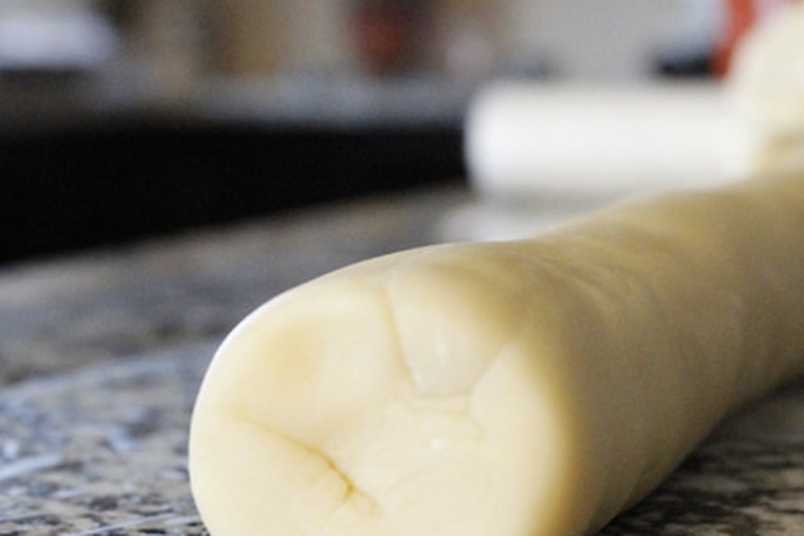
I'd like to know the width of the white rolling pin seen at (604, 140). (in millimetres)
54 mm

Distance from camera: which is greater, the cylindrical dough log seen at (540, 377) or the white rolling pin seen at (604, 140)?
the white rolling pin

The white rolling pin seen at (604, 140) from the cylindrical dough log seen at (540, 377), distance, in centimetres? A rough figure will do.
66 cm

